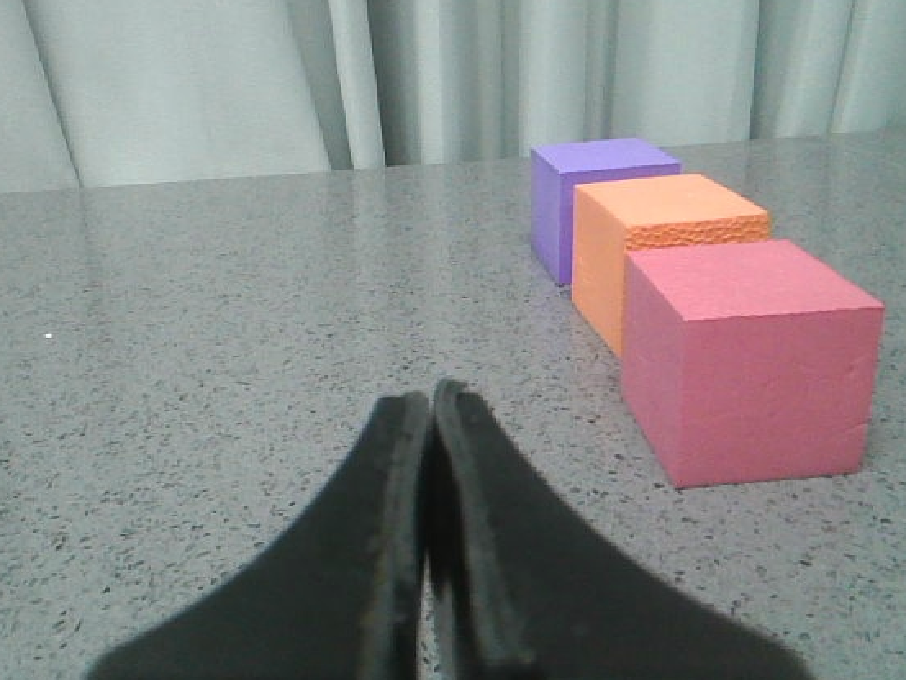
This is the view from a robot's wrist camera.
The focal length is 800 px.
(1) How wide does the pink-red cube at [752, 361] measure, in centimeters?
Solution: Around 8.2 cm across.
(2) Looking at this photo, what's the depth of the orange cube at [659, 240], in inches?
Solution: It's roughly 12.4 in from the lens.
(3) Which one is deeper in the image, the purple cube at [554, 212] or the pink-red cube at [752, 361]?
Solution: The purple cube lies farther out.
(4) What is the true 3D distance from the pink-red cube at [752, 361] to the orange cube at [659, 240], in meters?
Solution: About 0.082 m.
